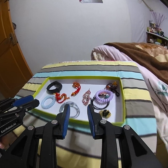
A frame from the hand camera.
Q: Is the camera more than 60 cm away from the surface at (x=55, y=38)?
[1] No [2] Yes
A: 2
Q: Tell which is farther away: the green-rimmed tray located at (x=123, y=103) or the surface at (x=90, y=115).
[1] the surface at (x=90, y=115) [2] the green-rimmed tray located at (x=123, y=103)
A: 2
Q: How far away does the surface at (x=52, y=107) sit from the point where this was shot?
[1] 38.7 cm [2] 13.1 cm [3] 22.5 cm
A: 3
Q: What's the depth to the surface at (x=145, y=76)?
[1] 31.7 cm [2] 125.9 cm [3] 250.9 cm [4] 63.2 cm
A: 1
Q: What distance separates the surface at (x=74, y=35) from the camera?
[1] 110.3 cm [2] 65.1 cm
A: 1
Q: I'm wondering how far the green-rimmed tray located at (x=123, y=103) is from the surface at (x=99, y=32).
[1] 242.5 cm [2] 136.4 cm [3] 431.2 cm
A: 2
